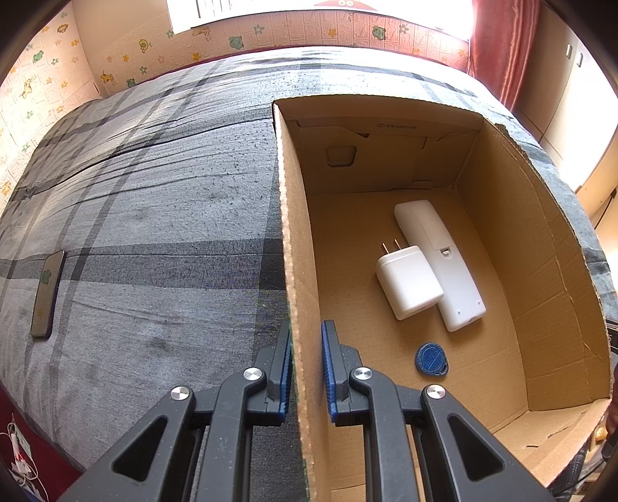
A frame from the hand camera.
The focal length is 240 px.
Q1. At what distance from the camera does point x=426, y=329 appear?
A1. ~178 mm

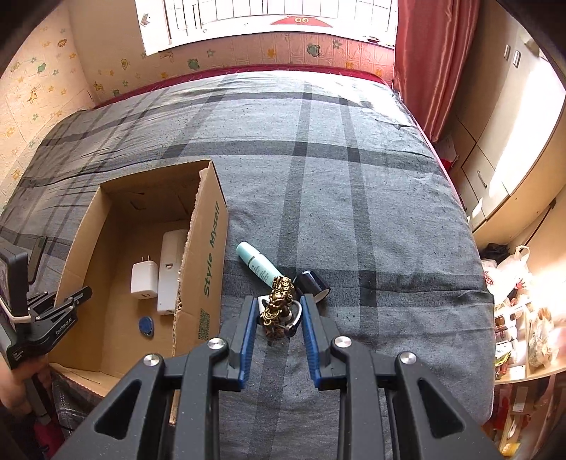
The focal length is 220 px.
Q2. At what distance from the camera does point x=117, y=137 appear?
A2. ~557 mm

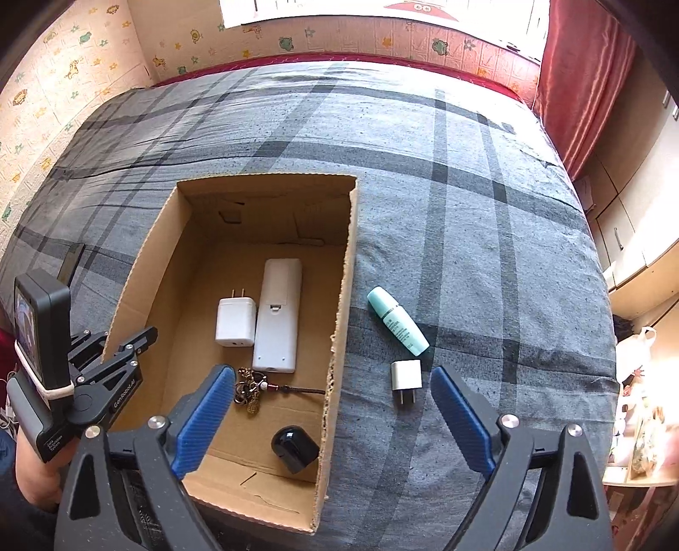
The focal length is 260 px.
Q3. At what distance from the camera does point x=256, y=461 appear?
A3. ~228 mm

